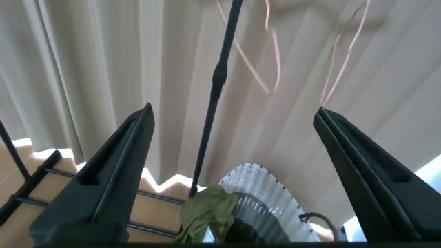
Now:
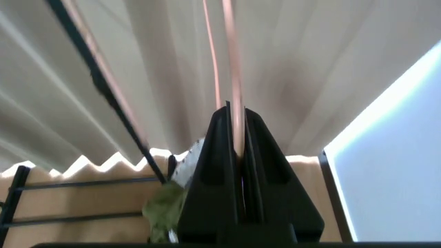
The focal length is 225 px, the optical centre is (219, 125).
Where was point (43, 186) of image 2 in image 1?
[67, 174]
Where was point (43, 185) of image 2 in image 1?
[68, 173]
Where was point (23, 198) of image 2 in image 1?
[46, 179]
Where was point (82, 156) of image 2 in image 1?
hidden
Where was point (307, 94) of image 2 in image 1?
hidden
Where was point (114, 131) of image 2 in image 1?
[159, 141]
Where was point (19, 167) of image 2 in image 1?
[55, 151]
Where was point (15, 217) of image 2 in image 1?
[31, 194]
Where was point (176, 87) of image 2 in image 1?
[235, 113]
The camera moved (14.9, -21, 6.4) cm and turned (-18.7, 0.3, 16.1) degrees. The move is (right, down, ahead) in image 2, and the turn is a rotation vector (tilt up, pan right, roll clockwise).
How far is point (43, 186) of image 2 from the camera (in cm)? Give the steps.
Match in image 1: (67, 174)
Lens distortion: small
Corrected for the turn = (67, 174) rotated by (18.7, -0.3, -16.1) degrees = (81, 139)
Parallax in y = 139 - 186 = -47 px
Pixels from centre = 139 - 125 = 14 px
Depth = (focal length × move down - pixels from centre × move ahead) / parallax = (225 × (-21) - 14 × 6.4) / (-47) = (-4725 - 89.6) / (-47) = -4814.6 / (-47) = 102.4 cm
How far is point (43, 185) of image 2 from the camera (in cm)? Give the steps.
Match in image 1: (68, 173)
Lens distortion: small
Corrected for the turn = (68, 173) rotated by (18.7, -0.3, -16.1) degrees = (81, 138)
Parallax in y = 138 - 185 = -47 px
Pixels from centre = 138 - 125 = 13 px
Depth = (focal length × move down - pixels from centre × move ahead) / parallax = (225 × (-21) - 13 × 6.4) / (-47) = (-4725 - 83.2) / (-47) = -4808.2 / (-47) = 102.3 cm
